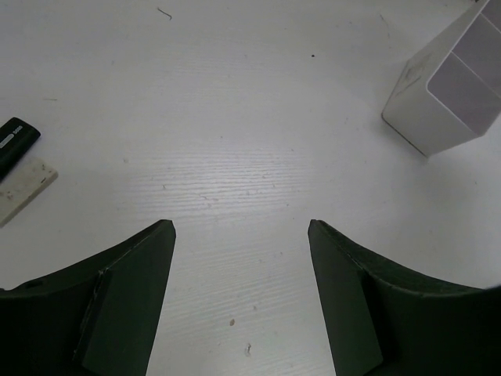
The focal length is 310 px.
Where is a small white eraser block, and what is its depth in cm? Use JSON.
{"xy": [32, 175], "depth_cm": 24.2}
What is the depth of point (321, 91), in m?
0.380
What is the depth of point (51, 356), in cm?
6.3
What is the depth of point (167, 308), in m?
0.256
